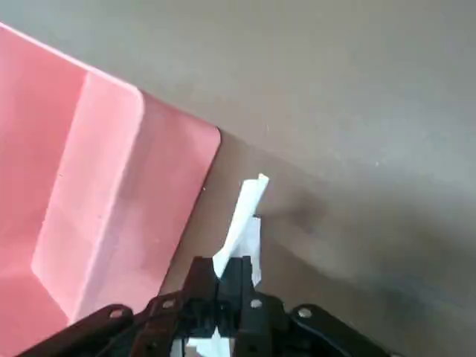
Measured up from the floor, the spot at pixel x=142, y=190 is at 9 centimetres.
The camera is 22 centimetres above the floor.
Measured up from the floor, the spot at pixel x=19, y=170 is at 5 centimetres.
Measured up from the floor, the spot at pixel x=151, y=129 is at 10 centimetres.
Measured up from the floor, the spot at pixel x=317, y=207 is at 0 centimetres.
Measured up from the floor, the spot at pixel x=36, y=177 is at 3 centimetres.
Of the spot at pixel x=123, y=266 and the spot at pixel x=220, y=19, the spot at pixel x=220, y=19 is lower.
